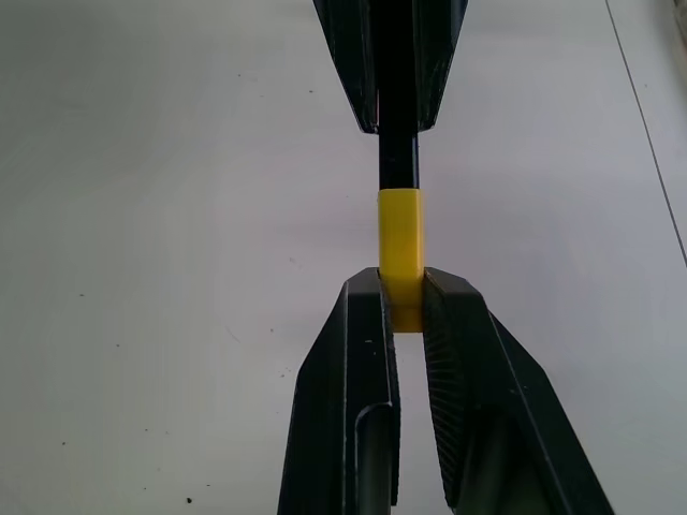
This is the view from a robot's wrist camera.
Work out how far the small yellow cap seen at (399, 230) is from the spot at pixel (344, 348). (Unit: centimeters) Format: JSON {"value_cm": 3.6}
Looking at this photo, what's the depth of the small yellow cap seen at (399, 230) in centimeters? Format: JSON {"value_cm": 9.4}
Do you think the spot at pixel (421, 258) or the spot at pixel (655, 199) is closer to the camera? Format: JSON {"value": "spot at pixel (421, 258)"}
Find the depth of the spot at pixel (344, 348). (Unit: centimeters) Format: JSON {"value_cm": 6.8}
In this picture, how far from the camera is the spot at pixel (362, 73) in centimeters? Format: JSON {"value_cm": 8.9}
